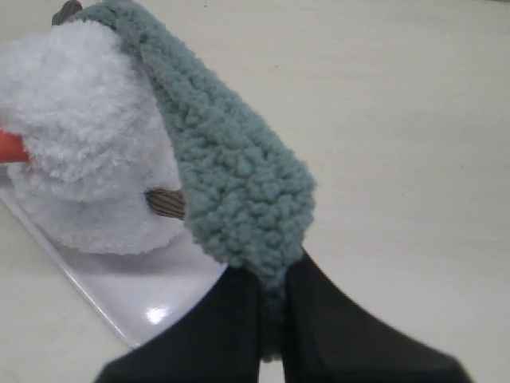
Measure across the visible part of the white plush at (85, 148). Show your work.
Real size: about 15.3 cm
Endpoints: (47, 32), (121, 253)
Size in the image = sqrt((121 - 47)^2 + (253 - 32)^2) = 233 px
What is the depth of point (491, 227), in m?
0.400
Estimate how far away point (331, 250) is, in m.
0.371
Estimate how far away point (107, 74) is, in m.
0.213
